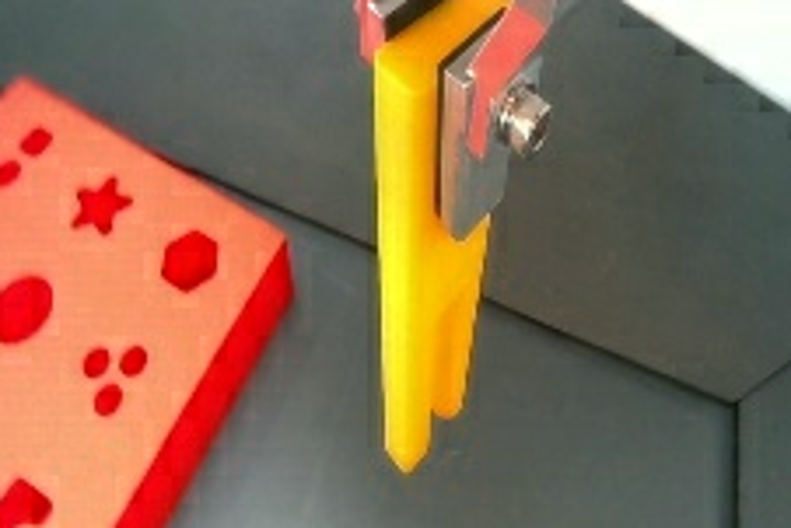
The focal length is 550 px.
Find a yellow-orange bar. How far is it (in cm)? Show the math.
Location: (432, 281)
Endpoints: (407, 470), (442, 6)
Span in the image = sqrt((442 - 407)**2 + (470 - 6)**2) = 465 px
Actual span ~ 15.7 cm
Depth = focal length * actual span / span in the image = 550 * 15.7 / 465 = 18.6 cm
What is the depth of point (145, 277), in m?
0.33
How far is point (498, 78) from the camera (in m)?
0.11
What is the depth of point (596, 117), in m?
0.35
